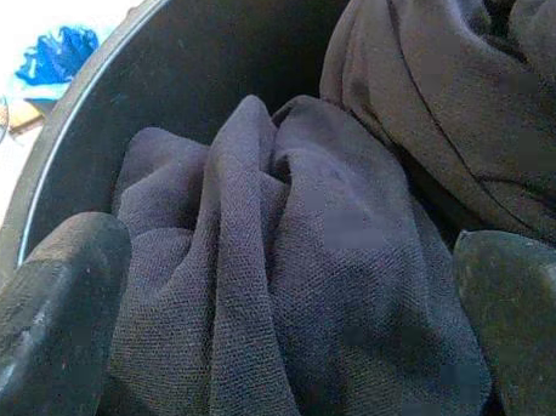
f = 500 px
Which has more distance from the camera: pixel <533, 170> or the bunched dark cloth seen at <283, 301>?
Pixel <533, 170>
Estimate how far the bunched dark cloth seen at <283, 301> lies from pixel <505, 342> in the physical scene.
About 5.0 cm
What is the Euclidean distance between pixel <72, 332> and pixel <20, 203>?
About 9.0 cm
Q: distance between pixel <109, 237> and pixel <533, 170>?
About 11.6 cm
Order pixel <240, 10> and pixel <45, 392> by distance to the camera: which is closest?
Pixel <45, 392>
